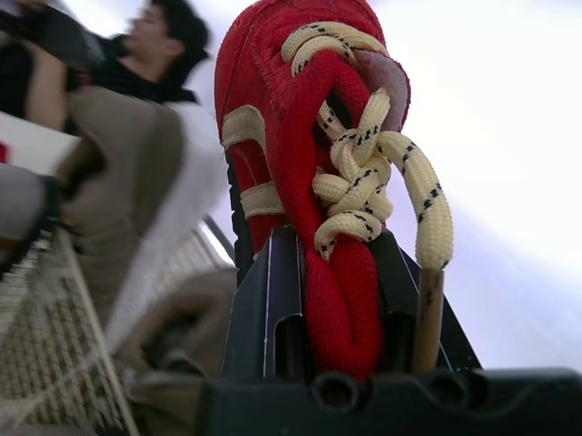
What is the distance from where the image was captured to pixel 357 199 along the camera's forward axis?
0.072 metres

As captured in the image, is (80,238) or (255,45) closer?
(255,45)

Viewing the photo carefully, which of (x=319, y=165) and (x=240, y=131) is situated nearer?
(x=319, y=165)

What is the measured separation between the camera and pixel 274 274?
0.217 feet

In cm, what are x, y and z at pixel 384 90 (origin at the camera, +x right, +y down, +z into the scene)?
(2.0, -2.8, 7.8)

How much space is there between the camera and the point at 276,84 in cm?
8.5

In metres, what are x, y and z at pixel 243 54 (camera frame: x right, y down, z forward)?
(-0.015, -0.050, 0.108)

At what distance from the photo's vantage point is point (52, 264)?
0.827ft

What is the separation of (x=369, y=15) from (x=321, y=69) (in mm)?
55

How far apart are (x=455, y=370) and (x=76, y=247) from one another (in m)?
0.260

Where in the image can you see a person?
(155,46)

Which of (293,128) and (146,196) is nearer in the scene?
(293,128)

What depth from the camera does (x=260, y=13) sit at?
0.110 meters

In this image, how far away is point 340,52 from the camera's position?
80 millimetres

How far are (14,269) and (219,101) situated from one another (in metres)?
0.227

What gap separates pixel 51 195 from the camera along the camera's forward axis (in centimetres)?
24.6

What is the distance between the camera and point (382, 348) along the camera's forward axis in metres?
0.061

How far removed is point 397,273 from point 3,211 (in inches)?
9.98
